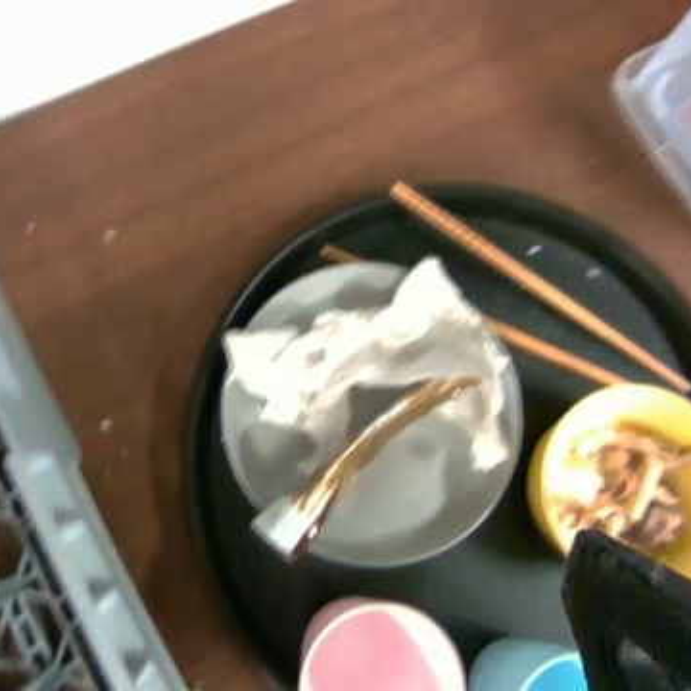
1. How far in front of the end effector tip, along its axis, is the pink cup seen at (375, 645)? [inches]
About 5.4 inches.
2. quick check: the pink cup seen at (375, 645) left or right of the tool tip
Right.
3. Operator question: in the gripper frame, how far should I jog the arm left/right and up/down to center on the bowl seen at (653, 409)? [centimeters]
Right 23.7 centimeters and down 13.0 centimeters.
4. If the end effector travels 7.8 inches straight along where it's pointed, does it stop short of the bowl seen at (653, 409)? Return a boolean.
True
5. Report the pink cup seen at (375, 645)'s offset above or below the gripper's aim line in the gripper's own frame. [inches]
Down 7.6 inches.
